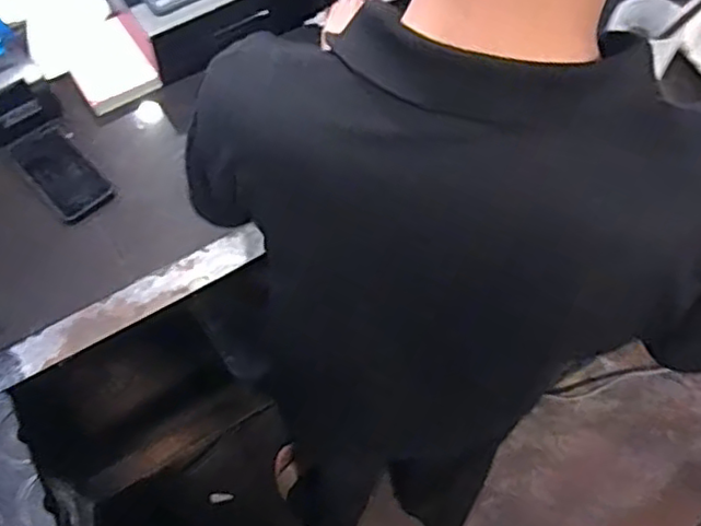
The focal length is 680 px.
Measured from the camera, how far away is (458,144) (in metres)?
0.463

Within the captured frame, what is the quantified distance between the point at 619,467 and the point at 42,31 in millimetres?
1552

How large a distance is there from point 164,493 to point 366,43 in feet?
4.140

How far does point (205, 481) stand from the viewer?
1505 mm

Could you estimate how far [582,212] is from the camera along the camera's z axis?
467 mm

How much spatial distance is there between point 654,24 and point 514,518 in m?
1.098

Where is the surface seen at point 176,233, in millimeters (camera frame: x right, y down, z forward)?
(-226, -37, 854)

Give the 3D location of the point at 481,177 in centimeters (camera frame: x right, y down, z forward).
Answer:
(8.5, -5.7, 47.5)

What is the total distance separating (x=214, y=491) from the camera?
1519 mm

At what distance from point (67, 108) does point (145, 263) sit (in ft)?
0.882

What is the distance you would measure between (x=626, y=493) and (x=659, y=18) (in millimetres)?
1182

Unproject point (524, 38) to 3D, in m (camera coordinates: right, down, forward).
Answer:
(0.093, -0.123, 0.392)

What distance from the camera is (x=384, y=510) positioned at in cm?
151.9

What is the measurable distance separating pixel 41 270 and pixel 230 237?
24.3 centimetres

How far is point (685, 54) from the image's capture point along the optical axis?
3.246ft

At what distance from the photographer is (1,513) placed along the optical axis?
657mm

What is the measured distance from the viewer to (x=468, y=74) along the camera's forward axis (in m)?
0.431

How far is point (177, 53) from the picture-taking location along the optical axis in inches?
36.36
